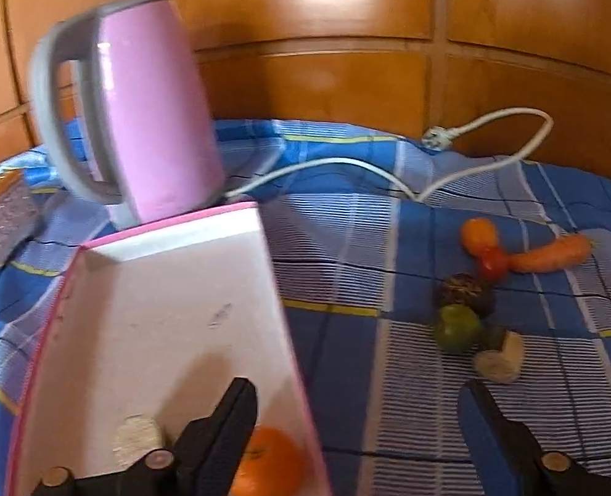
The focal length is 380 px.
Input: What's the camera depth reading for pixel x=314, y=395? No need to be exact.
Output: 8 inches
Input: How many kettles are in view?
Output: There is one kettle.
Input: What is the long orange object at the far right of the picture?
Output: A carrot
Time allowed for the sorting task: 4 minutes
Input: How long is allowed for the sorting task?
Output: 4 minutes
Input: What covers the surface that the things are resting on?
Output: A blue checked tablecloth
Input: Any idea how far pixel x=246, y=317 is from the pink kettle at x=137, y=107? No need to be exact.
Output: 8 inches
